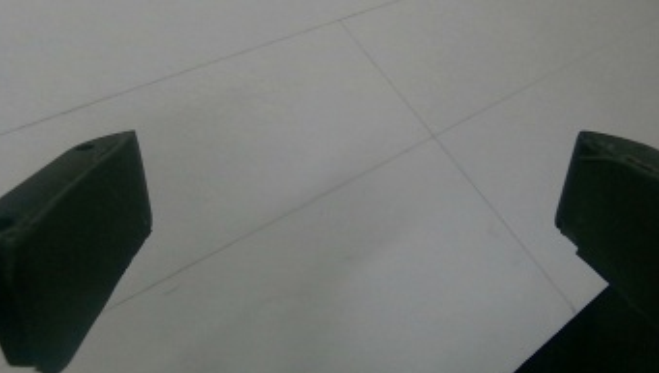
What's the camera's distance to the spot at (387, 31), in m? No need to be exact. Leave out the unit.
0.25
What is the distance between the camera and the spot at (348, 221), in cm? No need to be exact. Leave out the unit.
19
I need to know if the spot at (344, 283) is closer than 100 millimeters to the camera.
no
